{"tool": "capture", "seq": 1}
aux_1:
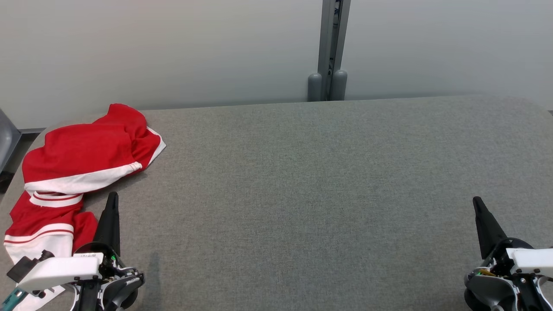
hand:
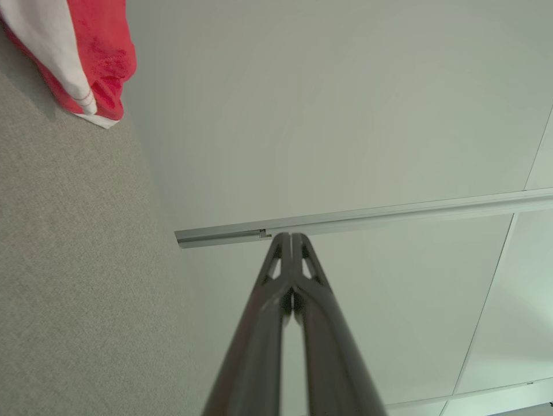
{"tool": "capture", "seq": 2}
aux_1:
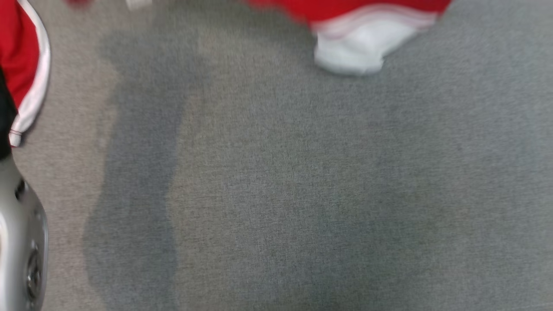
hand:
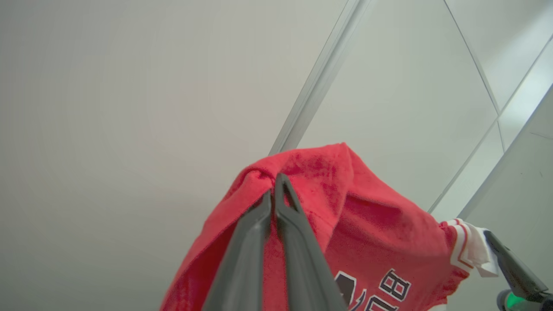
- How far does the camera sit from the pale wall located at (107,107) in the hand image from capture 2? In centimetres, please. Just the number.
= 32.0
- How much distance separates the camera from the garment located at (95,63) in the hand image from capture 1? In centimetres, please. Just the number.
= 22.2
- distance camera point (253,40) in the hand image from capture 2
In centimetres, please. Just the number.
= 37.6
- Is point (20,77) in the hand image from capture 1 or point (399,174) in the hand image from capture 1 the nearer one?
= point (20,77) in the hand image from capture 1
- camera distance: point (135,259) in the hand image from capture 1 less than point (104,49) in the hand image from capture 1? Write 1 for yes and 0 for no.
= 0
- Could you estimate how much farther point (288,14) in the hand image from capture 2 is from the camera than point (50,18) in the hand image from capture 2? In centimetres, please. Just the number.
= 13.9
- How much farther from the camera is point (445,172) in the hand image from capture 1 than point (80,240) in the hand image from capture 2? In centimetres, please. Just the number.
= 35.2
